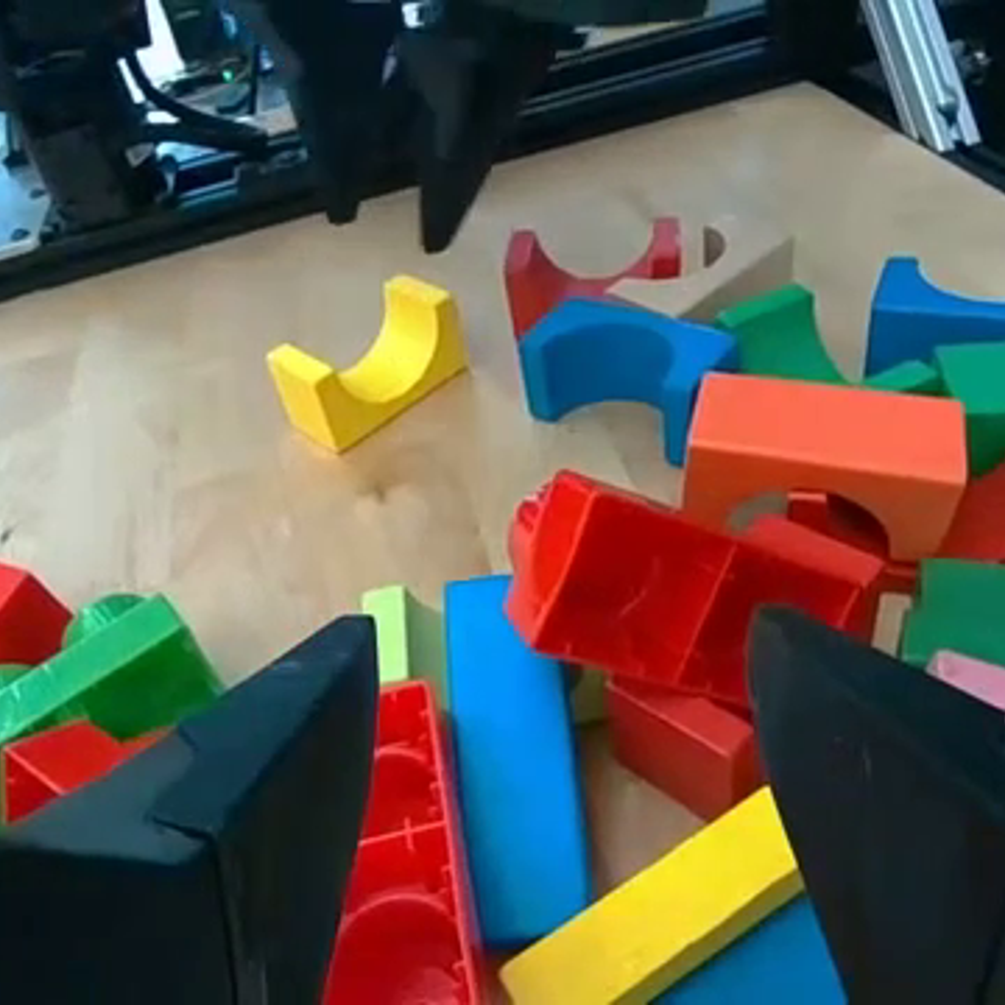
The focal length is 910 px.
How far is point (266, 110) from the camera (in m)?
0.457
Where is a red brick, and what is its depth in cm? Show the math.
Position in the image: (674, 582)
Opposite edges: (646, 681), (700, 526)
Apparent size = √((700 - 646)² + (681 - 526)²) = 164 px
Actual size ≈ 3.1 cm
Distance = focal length × actual size / apparent size = 910 × 3.1 / 164 = 17.2 cm
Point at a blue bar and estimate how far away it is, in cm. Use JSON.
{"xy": [506, 755], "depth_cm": 17.7}
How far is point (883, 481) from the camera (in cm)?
19.8
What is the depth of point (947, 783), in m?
0.067
